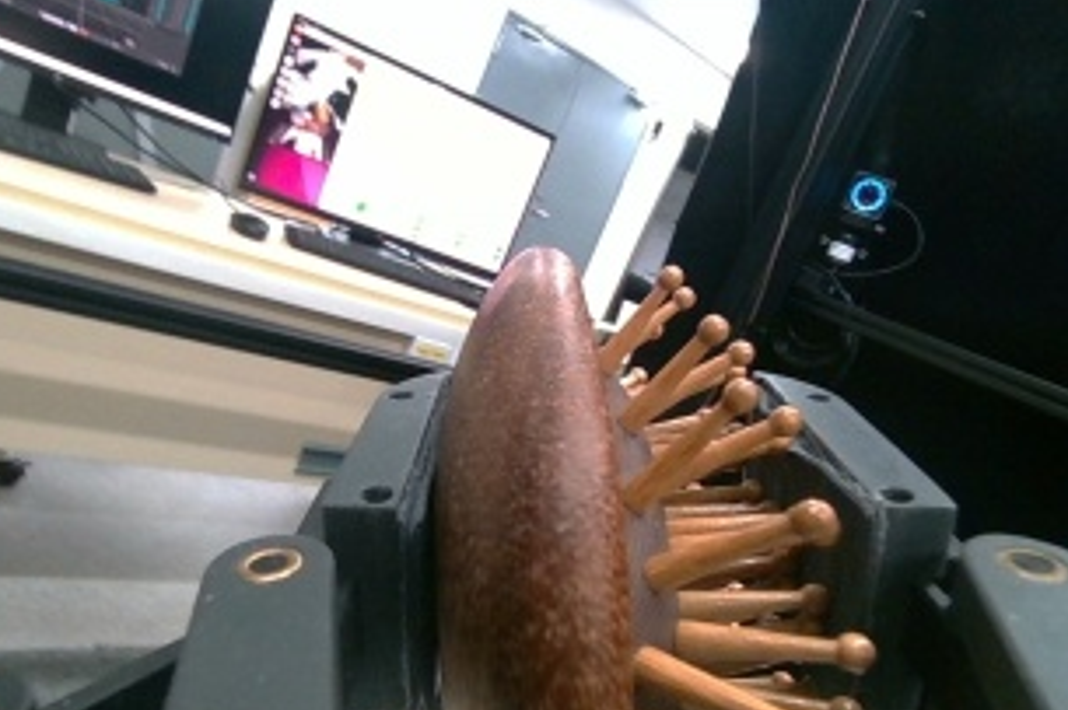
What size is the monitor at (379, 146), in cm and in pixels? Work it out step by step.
Actual size ≈ 60.1 cm
Edge pixels: (267, 101), (527, 205)
Apparent size = √((527 - 267)² + (205 - 101)²) = 280 px
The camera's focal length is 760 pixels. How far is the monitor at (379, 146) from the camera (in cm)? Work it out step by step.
Depth = focal length × actual size / apparent size = 760 × 60.1 / 280 = 163.1 cm
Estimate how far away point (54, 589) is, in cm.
140.7
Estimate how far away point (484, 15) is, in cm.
403.7
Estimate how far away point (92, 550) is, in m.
1.54
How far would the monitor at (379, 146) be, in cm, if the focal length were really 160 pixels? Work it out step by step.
Depth = focal length × actual size / apparent size = 160 × 60.1 / 280 = 34.3 cm
